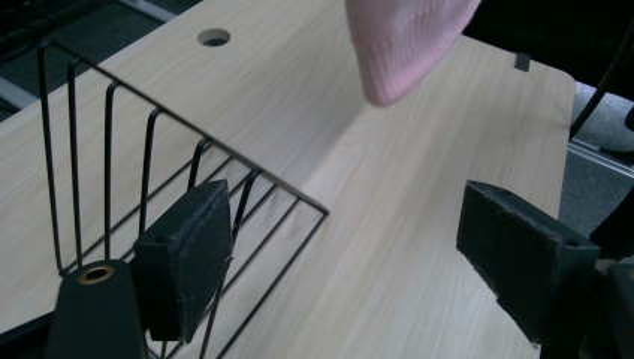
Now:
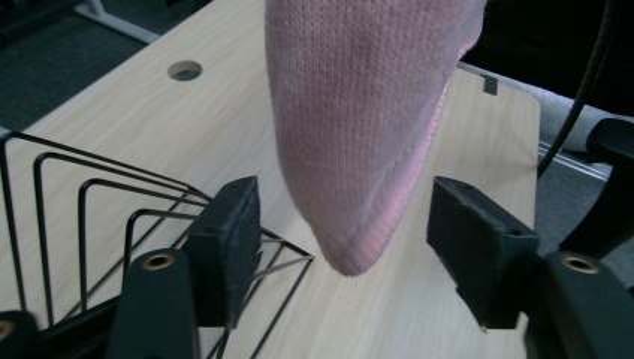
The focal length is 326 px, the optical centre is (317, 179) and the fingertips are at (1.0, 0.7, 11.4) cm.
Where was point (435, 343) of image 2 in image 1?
[448, 302]
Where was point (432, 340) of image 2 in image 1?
[445, 299]
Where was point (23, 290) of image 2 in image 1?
[56, 221]
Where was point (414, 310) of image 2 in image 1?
[428, 269]
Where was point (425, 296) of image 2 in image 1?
[440, 257]
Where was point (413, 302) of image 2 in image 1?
[427, 262]
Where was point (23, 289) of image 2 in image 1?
[56, 220]
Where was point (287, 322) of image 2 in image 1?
[298, 271]
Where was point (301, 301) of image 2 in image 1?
[313, 252]
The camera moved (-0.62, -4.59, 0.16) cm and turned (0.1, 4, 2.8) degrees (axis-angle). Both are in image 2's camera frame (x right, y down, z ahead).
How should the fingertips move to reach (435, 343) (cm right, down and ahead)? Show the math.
Same point in image 1: (448, 302)
Lens distortion: small
Without the rotation = (448, 302) rotated by (-0.1, -4, -2.8) degrees = (428, 294)
Parallax in y = 294 - 343 = -49 px
Pixels from centre = 294 - 179 = 115 px
Depth = (focal length * move down - pixels from centre * move ahead) / parallax = (326 * (-4.59) - 115 * 0.16) / (-49) = (-1496.34 - 18.4) / (-49) = -1514.74 / (-49) = 30.9 cm
Right of the camera ~ 11.4 cm
Down from the camera ~ 15.6 cm
Offset = (right, down, depth) - fingertips = (11.4, 15.6, 30.9) - (1.0, 0.7, 11.4) = (10.4, 14.9, 19.5) cm
If I closed now, would that point be between the fingertips? no
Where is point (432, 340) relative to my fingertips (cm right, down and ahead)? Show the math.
Same point in image 1: (445, 299)
Lens distortion: small
Without the rotation = (445, 299) rotated by (-0.1, -4, -2.8) degrees = (425, 291)
Parallax in y = 291 - 340 = -49 px
Pixels from centre = 291 - 179 = 112 px
Depth = (focal length * move down - pixels from centre * move ahead) / parallax = (326 * (-4.59) - 112 * 0.16) / (-49) = (-1496.34 - 17.92) / (-49) = -1514.26 / (-49) = 30.9 cm
Right of the camera ~ 11.1 cm
Down from the camera ~ 15.4 cm
Offset = (right, down, depth) - fingertips = (11.1, 15.4, 30.9) - (1.0, 0.7, 11.4) = (10.1, 14.7, 19.5) cm
If I closed now, would that point be between the fingertips? no
